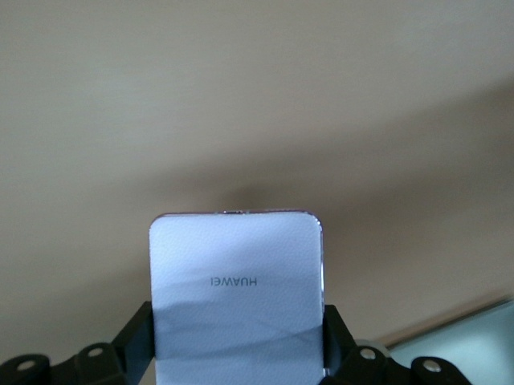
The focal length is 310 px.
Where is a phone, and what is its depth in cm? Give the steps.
Position in the image: (238, 274)
Edges: (152, 297), (323, 297)
Apparent span = 323 - 152 = 171 px
Actual span: about 7.1 cm
Depth = focal length * actual span / apparent span = 310 * 7.1 / 171 = 12.9 cm
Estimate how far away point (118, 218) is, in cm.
28.3
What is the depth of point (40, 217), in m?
0.27
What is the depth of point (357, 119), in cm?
30.8
